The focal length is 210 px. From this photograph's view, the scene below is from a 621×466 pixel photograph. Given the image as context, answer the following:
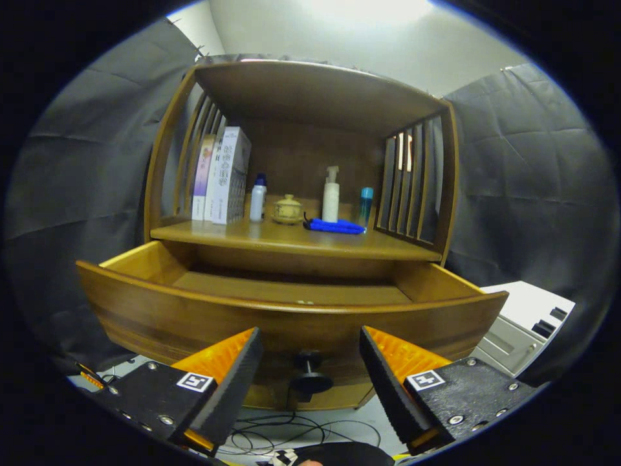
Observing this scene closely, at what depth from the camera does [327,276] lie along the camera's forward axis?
0.491m

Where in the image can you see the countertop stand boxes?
(222, 175)

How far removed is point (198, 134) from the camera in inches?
15.24

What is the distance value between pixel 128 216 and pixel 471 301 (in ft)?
3.508

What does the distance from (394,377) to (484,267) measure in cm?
123.6

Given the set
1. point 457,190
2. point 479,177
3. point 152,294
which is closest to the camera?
point 152,294

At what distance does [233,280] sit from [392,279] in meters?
0.370

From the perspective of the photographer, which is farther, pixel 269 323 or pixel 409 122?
pixel 409 122

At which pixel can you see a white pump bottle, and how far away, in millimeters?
(331, 194), 578 millimeters

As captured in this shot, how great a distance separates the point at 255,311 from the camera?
0.474 feet

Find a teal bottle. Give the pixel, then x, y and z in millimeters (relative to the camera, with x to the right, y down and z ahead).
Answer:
(365, 204), at (158, -95, 588)

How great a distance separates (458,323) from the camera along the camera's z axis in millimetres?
167

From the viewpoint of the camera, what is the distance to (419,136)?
0.453m

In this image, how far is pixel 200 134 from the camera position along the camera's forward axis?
1.286 ft

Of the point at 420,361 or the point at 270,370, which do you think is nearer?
the point at 420,361

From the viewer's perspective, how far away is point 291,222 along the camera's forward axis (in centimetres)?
54.5

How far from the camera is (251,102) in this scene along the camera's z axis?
17.54 inches

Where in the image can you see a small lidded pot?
(287,210)

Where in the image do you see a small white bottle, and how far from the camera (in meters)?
[258, 199], 0.510 meters

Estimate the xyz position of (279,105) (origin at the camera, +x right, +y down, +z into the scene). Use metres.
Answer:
(-0.083, -0.397, 0.472)

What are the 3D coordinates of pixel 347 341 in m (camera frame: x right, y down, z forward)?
(0.031, 0.103, 0.154)

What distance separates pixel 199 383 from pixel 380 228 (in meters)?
0.653

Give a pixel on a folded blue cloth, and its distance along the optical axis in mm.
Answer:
(336,226), 511 mm
